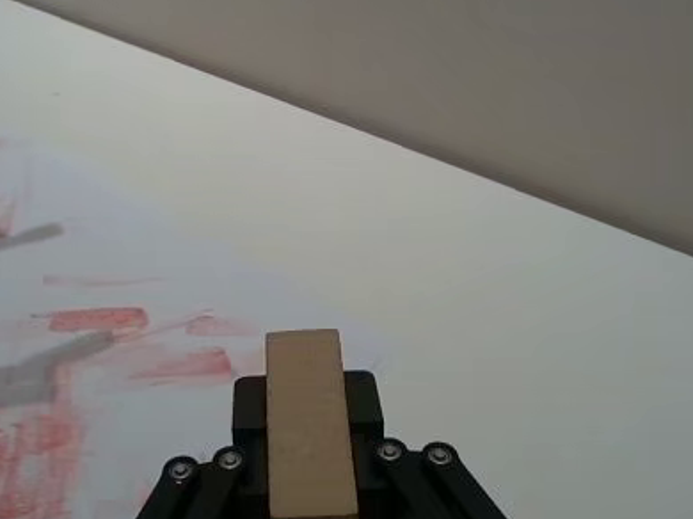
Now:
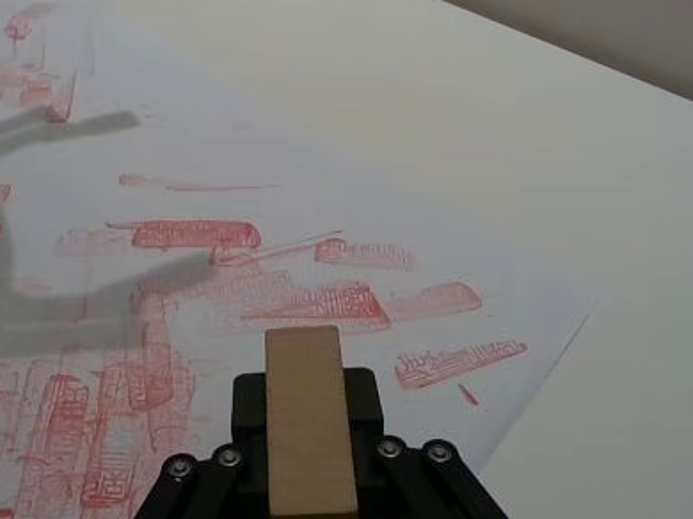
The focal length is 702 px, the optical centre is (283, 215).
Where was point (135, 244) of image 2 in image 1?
[52, 329]
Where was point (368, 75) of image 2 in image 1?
[250, 184]
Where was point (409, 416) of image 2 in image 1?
hidden
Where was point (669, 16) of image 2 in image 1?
[483, 124]
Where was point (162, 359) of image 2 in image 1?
[65, 412]
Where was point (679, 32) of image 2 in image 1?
[493, 136]
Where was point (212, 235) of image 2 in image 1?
[111, 318]
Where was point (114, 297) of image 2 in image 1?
[33, 369]
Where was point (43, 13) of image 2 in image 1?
out of view
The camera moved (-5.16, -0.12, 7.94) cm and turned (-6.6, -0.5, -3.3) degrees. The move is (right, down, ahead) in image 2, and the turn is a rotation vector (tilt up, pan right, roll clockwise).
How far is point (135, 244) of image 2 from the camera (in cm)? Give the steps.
Same point in image 1: (52, 329)
Lens distortion: small
Corrected for the turn = (52, 329) rotated by (6.6, 0.5, 3.3) degrees = (57, 234)
Shift in x = 57 - 135 = -78 px
Pixels from centre = 57 - 283 = -226 px
Depth = (focal length * move right - pixels from centre * move ahead) / shift = (702 * (-5.16) - (-226) * 7.94) / (-78) = (-3622.32 - (-1794.44)) / (-78) = -1827.88 / (-78) = 23.4 cm
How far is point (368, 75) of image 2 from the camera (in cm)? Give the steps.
Same point in image 1: (250, 184)
Lens distortion: small
Corrected for the turn = (250, 184) rotated by (6.6, 0.5, 3.3) degrees = (260, 101)
Shift in x = 260 - 368 = -108 px
Pixels from centre = 260 - 283 = -23 px
Depth = (focal length * move right - pixels from centre * move ahead) / shift = (702 * (-5.16) - (-23) * 7.94) / (-108) = (-3622.32 - (-182.62)) / (-108) = -3439.7 / (-108) = 31.8 cm
